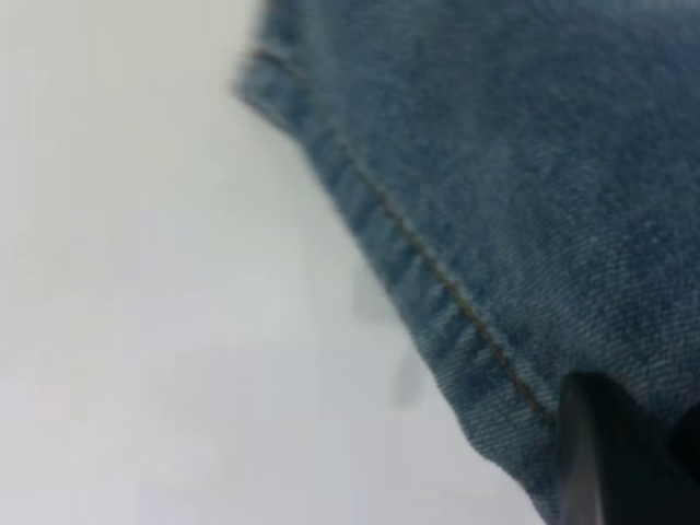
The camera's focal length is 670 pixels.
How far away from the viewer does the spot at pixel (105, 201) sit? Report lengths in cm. 26.1 cm
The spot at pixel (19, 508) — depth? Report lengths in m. 0.316 m
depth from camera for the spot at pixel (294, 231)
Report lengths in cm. 23.8 cm
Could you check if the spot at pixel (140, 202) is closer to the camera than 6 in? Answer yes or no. no
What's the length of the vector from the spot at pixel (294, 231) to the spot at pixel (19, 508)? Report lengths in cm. 20.1 cm
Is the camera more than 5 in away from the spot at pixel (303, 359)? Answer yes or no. yes
